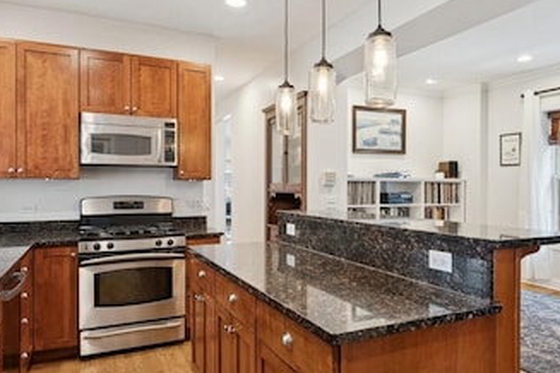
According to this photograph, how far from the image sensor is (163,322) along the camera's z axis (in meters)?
3.86

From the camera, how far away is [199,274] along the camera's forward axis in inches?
112

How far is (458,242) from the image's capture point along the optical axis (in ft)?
5.42

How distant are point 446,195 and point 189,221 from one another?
3673mm

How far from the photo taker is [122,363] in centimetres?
359

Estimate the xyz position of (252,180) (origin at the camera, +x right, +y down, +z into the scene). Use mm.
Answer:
(-356, -83, 6683)

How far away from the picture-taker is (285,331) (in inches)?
63.8

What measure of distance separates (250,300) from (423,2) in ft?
7.44

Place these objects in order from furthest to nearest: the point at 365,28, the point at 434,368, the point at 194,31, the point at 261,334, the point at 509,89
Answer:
the point at 509,89 → the point at 194,31 → the point at 365,28 → the point at 261,334 → the point at 434,368

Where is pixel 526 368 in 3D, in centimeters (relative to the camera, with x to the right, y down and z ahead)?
(181, 133, 321)

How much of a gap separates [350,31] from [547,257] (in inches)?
156

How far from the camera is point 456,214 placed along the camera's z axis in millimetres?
6502

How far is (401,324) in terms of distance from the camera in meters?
1.33

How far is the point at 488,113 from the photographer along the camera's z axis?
21.0 ft

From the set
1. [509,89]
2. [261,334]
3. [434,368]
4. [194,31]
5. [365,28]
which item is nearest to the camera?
[434,368]

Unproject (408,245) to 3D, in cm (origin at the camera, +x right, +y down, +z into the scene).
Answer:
(56, 25, 193)

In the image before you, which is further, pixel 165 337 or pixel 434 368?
pixel 165 337

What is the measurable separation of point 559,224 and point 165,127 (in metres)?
4.91

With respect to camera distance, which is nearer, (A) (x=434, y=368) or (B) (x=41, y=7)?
(A) (x=434, y=368)

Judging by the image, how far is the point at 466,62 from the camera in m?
5.41

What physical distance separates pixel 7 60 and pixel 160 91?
45.4 inches

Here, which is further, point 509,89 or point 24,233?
point 509,89

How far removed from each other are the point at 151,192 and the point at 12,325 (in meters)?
1.92
